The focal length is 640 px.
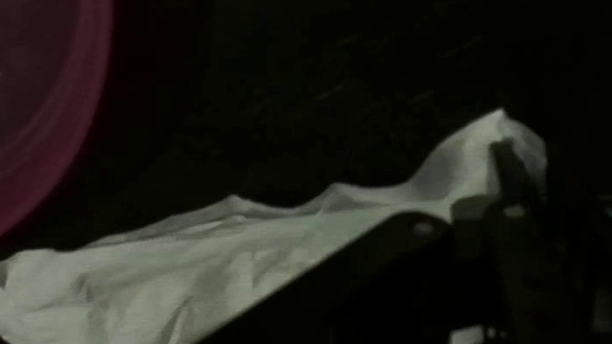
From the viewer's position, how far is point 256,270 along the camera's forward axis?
196 millimetres

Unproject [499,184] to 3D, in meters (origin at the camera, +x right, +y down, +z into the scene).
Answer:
(0.046, 0.003, 0.148)

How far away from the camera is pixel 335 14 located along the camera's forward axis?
157 millimetres

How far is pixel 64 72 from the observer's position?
0.174m

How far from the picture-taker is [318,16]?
0.158 meters

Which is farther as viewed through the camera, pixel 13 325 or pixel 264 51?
pixel 13 325

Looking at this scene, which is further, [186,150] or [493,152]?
[186,150]

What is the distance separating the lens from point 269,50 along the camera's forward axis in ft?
0.540

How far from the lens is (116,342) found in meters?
0.216

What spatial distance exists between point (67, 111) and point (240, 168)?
0.045 m

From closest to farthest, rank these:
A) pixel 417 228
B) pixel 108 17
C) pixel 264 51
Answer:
pixel 417 228
pixel 108 17
pixel 264 51

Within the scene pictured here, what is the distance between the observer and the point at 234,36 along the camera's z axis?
0.538 ft

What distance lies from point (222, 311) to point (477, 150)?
9.4cm

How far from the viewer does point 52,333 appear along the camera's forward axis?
8.57 inches

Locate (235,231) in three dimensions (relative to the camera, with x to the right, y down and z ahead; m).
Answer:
(-0.020, 0.017, 0.191)

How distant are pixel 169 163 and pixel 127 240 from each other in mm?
30

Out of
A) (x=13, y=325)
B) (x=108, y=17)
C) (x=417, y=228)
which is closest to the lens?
(x=417, y=228)

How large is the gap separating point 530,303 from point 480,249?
31 millimetres

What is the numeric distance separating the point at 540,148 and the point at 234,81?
81 mm

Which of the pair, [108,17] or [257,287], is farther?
[257,287]

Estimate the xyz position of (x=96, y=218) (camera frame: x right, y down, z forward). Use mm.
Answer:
(-60, 13, 200)

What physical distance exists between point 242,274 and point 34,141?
0.067 metres

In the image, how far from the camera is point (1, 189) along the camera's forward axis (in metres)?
0.184
